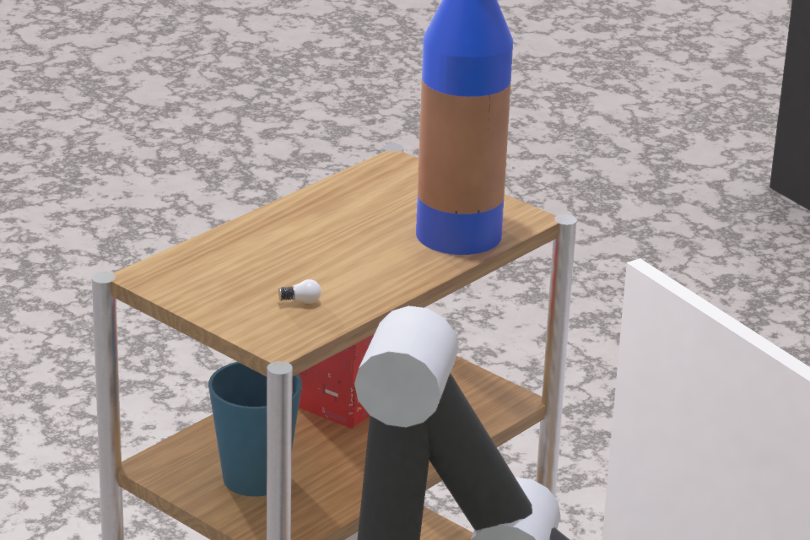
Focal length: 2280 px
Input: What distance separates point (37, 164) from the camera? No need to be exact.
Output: Around 17 feet.
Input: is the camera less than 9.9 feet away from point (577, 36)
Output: No
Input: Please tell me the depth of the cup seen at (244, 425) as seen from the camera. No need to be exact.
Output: About 6 feet from the camera.
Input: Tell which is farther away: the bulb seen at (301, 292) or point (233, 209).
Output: Probably point (233, 209).
